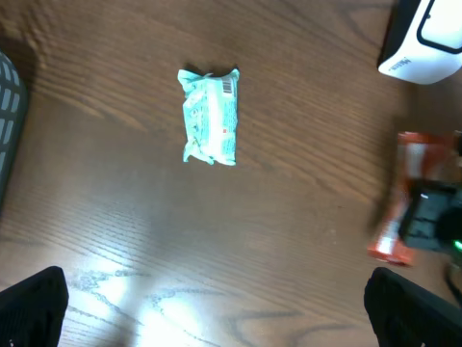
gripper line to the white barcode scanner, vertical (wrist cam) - up 2.6 inches
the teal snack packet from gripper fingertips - 12.5 inches
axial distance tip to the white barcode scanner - 13.5 inches
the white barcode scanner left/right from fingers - right 10.6 inches
